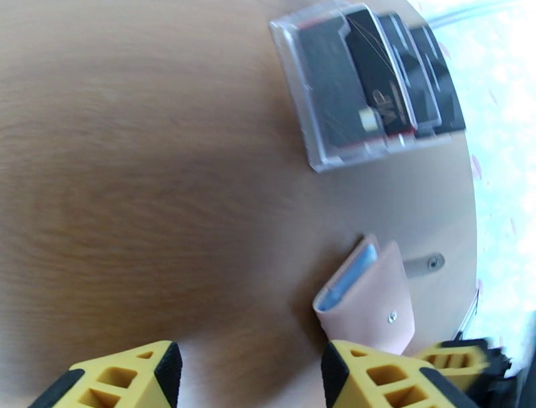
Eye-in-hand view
The card holder at column 375, row 302 is on the left or the right of the end effector?
Right.
What's the range from the camera to the card holder at column 375, row 302?
6.6 inches.
